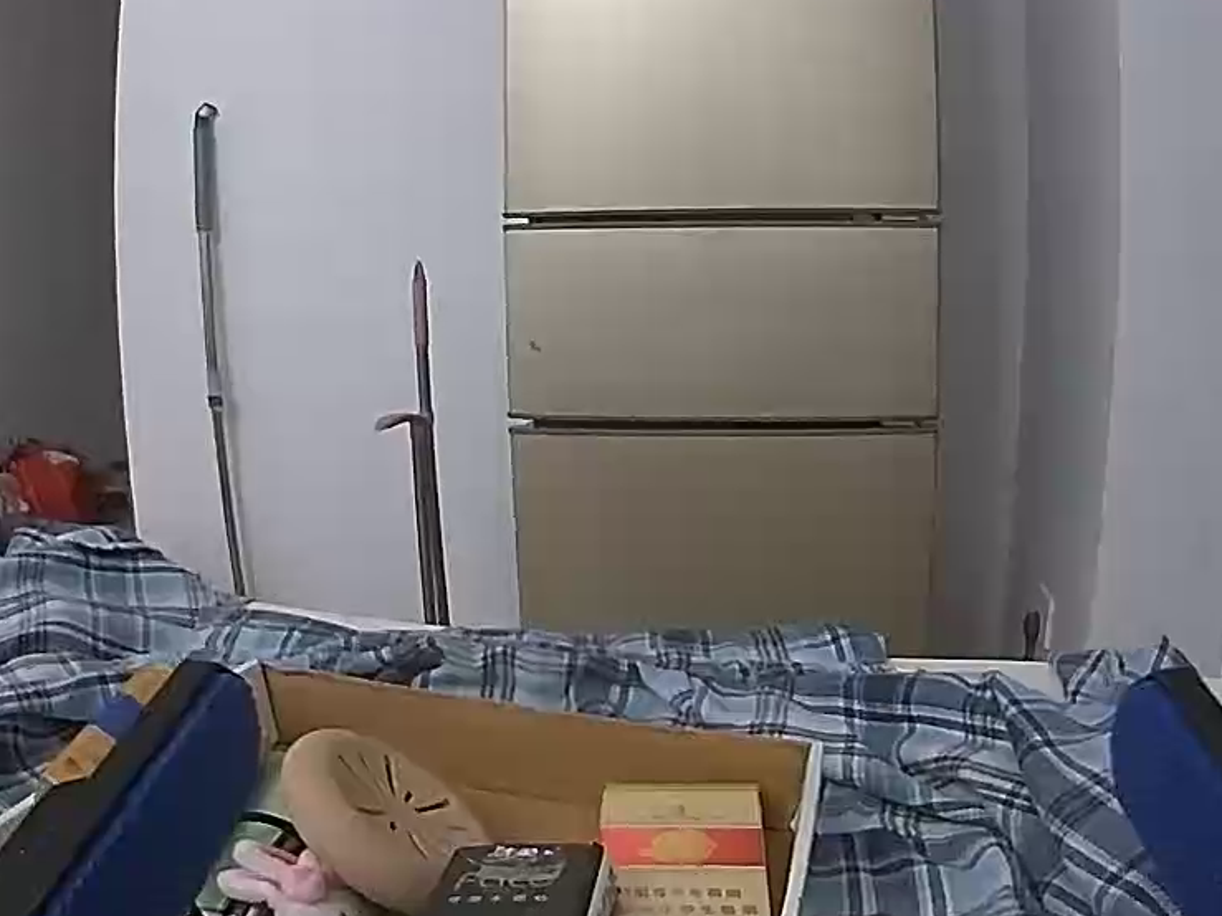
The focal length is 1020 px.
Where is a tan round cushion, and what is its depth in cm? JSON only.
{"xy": [382, 822], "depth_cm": 28.9}
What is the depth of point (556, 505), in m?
1.258
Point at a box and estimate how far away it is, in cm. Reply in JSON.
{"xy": [685, 852], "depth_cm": 30.6}
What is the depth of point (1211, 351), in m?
1.240
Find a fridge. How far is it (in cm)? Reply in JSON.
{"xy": [723, 38], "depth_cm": 115.8}
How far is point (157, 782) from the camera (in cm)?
8.1
